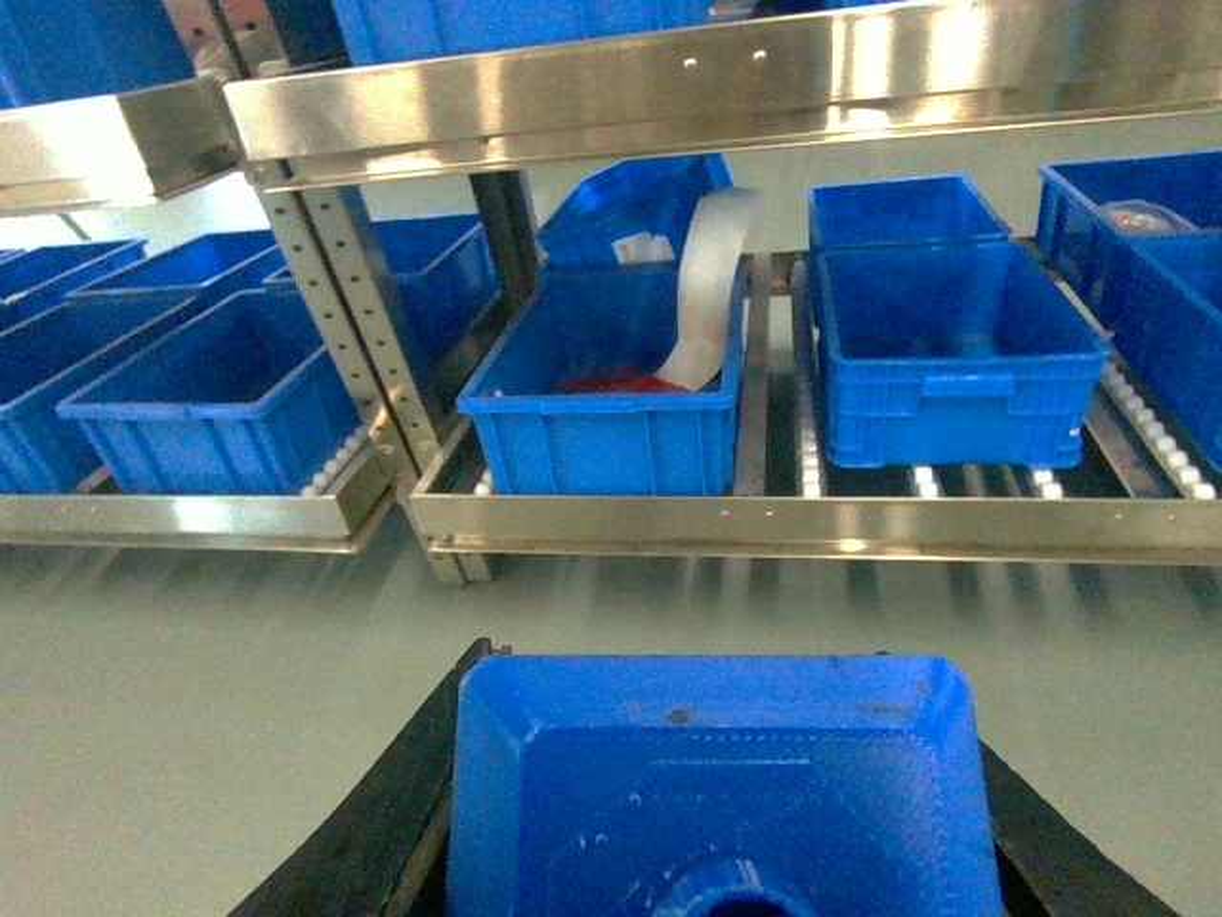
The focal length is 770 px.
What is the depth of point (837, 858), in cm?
6.1
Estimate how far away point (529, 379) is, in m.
1.225
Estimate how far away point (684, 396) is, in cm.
93.3
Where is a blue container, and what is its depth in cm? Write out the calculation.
Position in the image: (631, 784)
Edge pixels: (455, 786), (984, 786)
Apparent span = 984 − 455 = 529 px
True span ≈ 4.5 cm
Distance from the camera = focal length × true span ÷ apparent span = 770 × 4.5 ÷ 529 = 6.6 cm
